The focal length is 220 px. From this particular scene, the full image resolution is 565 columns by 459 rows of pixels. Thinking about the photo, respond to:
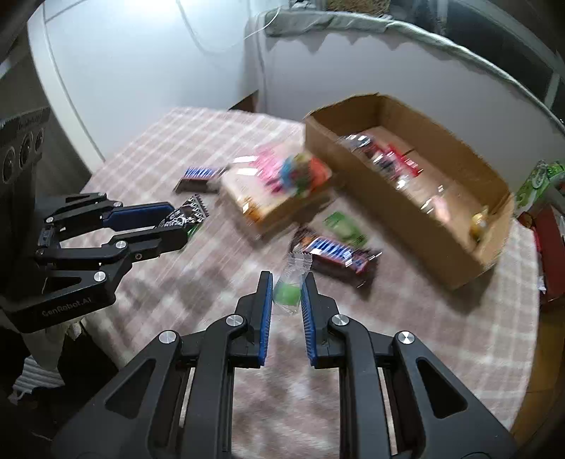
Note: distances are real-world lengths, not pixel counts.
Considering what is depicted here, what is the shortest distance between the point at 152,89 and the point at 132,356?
0.53m

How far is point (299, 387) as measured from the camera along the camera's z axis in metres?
0.14

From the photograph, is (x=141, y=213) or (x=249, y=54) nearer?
(x=141, y=213)

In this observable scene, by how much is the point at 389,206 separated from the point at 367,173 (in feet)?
0.12

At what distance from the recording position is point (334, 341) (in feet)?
0.23

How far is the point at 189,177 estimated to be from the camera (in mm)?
253

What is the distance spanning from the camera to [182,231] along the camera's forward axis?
133mm

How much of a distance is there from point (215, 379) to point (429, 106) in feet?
2.45

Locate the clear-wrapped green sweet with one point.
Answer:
[290,293]

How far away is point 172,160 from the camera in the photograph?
12.13 inches

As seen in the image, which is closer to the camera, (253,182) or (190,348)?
(190,348)

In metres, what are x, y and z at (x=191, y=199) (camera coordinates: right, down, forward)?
(-0.070, -0.018, 0.155)

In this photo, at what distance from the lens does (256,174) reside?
0.22 metres

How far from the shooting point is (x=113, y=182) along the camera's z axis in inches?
11.60

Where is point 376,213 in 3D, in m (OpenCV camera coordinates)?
(0.098, -0.010, 0.217)

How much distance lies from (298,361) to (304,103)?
2.583 feet

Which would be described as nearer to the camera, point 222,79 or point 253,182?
point 253,182

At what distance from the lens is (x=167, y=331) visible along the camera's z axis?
0.218ft
